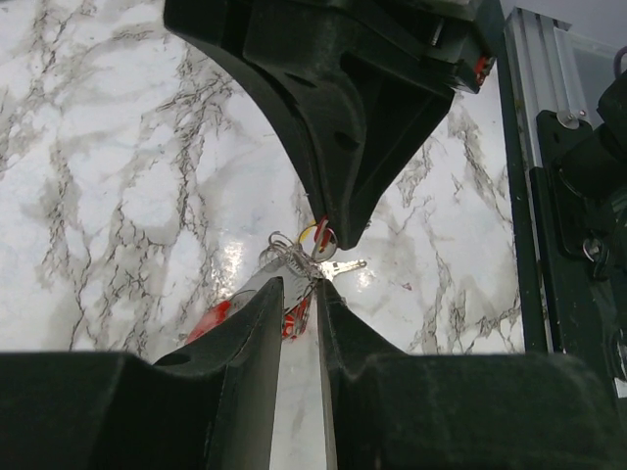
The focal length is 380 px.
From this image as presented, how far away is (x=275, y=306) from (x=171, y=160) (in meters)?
0.262

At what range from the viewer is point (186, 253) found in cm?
30.1

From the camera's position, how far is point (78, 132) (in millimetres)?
329

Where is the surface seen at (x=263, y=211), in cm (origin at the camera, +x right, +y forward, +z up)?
(-4.6, 33.2, 2.4)

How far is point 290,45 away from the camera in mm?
74

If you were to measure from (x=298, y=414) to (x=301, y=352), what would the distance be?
0.141ft

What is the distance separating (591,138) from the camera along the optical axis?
38.3cm

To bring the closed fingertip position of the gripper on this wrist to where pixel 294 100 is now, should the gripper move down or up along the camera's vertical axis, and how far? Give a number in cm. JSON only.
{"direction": "up", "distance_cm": 5.9}

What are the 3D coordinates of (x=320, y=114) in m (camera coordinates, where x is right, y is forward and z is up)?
(0.001, 0.103, 0.034)

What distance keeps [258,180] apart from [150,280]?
0.125 metres

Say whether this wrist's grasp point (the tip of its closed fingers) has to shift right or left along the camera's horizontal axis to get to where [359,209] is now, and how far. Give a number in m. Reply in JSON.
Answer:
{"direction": "right", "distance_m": 0.024}

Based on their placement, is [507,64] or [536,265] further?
[507,64]

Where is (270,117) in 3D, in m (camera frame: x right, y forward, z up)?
(-0.015, 0.127, 0.040)

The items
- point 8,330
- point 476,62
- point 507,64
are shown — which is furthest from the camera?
point 507,64

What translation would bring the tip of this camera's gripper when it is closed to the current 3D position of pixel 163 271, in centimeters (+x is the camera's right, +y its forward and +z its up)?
(-11.0, 14.2, -0.6)

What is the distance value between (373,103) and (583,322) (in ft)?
1.159

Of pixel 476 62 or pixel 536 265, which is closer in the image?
pixel 476 62

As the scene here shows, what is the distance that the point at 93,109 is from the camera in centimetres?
34.3

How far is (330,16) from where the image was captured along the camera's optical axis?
0.070 meters

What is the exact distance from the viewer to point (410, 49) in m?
0.096

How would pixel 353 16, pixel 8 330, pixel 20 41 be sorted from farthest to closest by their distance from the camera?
pixel 20 41, pixel 8 330, pixel 353 16

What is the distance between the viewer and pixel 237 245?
0.313m

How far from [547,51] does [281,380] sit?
22.58 inches

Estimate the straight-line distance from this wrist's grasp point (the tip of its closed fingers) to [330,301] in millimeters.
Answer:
34

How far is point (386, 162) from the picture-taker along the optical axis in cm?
15.4

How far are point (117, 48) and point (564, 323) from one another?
505mm
